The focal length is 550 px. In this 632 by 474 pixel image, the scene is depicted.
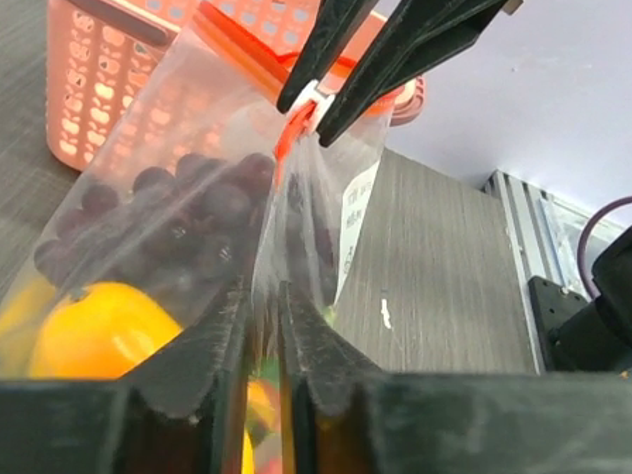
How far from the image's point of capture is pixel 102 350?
0.644 ft

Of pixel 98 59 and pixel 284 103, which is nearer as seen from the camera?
pixel 284 103

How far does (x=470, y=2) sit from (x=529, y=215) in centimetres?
60.7

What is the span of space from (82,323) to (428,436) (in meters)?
0.194

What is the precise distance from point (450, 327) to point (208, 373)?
461 mm

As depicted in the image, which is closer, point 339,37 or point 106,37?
point 339,37

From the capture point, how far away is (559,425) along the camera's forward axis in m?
0.034

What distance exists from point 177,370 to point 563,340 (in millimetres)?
525

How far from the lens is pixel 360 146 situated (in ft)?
0.716

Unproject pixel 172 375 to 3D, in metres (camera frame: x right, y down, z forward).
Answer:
(-0.022, 0.021, 0.082)

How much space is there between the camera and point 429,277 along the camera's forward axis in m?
0.559

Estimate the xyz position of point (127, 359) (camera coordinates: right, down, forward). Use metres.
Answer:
(-0.068, 0.044, 0.196)

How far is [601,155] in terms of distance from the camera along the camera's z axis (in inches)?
30.27

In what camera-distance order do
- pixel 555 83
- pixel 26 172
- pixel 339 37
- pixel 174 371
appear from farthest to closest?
pixel 555 83 → pixel 26 172 → pixel 339 37 → pixel 174 371

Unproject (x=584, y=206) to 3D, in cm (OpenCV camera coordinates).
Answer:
(38.2, -4.4, 81.8)

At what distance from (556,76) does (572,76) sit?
0.018 metres

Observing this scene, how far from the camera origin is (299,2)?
505 millimetres

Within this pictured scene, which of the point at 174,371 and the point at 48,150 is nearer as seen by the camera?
the point at 174,371

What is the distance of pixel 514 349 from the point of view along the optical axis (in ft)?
1.762

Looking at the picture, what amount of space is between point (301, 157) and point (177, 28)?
21.5 centimetres

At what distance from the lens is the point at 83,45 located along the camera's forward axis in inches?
14.20

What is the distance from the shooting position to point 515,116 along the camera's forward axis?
29.34 inches

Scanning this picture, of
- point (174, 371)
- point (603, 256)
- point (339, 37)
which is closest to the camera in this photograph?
point (174, 371)
